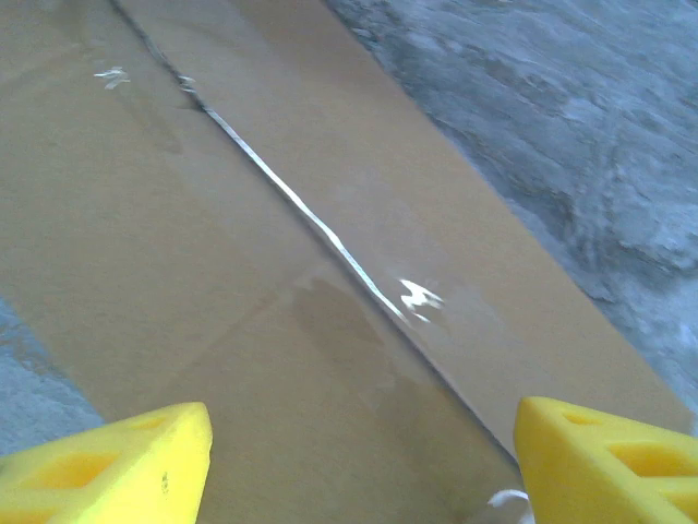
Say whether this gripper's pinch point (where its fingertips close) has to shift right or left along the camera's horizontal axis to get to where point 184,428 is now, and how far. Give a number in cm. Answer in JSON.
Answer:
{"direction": "left", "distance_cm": 3.3}

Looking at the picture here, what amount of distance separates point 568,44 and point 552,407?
500 millimetres

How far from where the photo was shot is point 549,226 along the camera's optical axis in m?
0.37

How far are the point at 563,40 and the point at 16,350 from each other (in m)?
0.55

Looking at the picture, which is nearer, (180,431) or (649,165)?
(180,431)

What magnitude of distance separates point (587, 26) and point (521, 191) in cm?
25.8

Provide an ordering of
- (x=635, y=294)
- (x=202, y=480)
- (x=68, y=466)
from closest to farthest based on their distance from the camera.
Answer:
(x=68, y=466)
(x=202, y=480)
(x=635, y=294)

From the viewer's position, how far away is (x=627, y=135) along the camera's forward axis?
438 mm

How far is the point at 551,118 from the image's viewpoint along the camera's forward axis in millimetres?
414

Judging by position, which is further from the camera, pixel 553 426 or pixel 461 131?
pixel 461 131

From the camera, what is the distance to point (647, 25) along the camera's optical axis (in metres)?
0.51

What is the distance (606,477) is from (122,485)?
0.228 ft

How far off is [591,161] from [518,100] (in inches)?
3.62

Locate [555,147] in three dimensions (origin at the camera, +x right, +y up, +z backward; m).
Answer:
(0.191, 0.108, -0.402)

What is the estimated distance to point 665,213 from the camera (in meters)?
0.42

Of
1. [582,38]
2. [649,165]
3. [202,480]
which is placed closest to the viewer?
[202,480]

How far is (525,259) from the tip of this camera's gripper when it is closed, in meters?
0.08

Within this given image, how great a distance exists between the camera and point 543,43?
44.7 centimetres

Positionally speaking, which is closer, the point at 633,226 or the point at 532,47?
the point at 633,226

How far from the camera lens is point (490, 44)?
422mm

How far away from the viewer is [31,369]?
0.23m

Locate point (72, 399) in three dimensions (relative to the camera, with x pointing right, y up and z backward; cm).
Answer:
(-15.5, -7.5, -23.3)

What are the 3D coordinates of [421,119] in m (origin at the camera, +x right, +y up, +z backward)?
(0.023, 0.050, -0.149)

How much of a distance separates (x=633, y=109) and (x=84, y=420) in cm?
55.9

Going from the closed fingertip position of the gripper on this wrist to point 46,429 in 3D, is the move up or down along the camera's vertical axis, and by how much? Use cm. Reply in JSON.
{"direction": "down", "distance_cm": 5.4}

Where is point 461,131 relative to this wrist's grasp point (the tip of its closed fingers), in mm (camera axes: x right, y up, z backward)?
(93, 150, -282)

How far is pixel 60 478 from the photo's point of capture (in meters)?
0.07
